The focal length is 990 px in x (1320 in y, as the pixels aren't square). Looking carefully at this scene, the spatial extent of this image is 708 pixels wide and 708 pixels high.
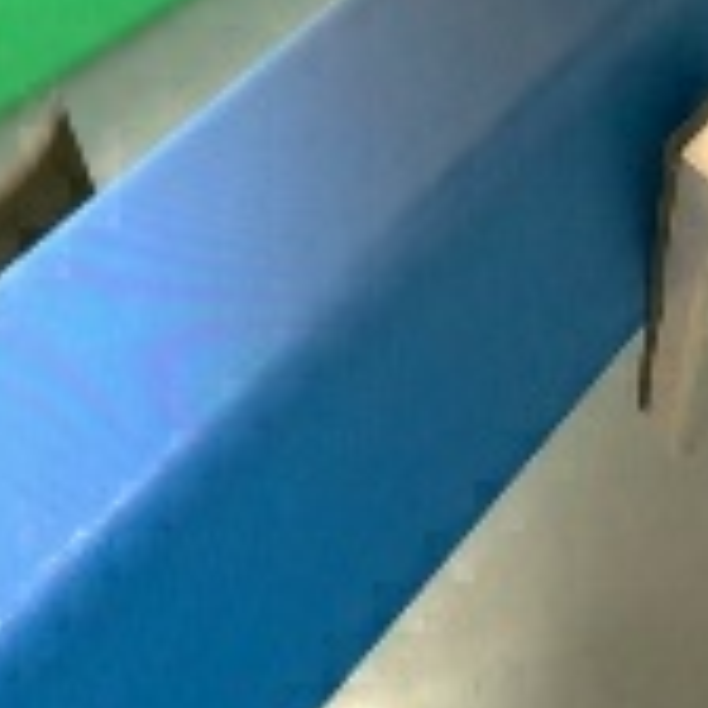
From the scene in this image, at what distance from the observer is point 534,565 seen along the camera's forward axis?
0.939ft

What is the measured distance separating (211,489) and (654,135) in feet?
0.201

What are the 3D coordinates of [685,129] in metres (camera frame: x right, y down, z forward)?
(0.036, -0.019, 0.105)

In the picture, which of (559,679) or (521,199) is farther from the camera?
(559,679)

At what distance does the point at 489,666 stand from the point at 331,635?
182 mm

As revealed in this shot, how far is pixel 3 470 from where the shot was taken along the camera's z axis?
8.7 centimetres

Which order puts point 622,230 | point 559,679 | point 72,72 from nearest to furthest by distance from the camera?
point 622,230 → point 559,679 → point 72,72

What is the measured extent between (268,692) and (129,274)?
1.30 inches

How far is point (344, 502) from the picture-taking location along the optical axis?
0.322 feet

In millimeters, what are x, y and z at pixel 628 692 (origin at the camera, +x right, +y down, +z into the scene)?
(76, 71, 264)

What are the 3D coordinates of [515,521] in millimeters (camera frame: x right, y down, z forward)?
(49, 38, 293)

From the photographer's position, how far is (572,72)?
0.103 m

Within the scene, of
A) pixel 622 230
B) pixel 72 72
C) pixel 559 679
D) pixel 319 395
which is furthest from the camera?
pixel 72 72

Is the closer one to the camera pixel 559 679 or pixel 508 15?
pixel 508 15

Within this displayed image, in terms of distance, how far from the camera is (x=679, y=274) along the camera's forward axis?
11.0 centimetres

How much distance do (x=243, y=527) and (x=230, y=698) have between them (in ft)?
0.047

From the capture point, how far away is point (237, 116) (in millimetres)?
105

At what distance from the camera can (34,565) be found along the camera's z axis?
82mm

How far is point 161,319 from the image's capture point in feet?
0.304

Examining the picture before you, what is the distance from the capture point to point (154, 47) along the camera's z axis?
411 mm

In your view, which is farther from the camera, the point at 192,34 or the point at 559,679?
the point at 192,34

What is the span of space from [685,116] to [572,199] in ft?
0.068

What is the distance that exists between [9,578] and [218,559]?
0.017 m
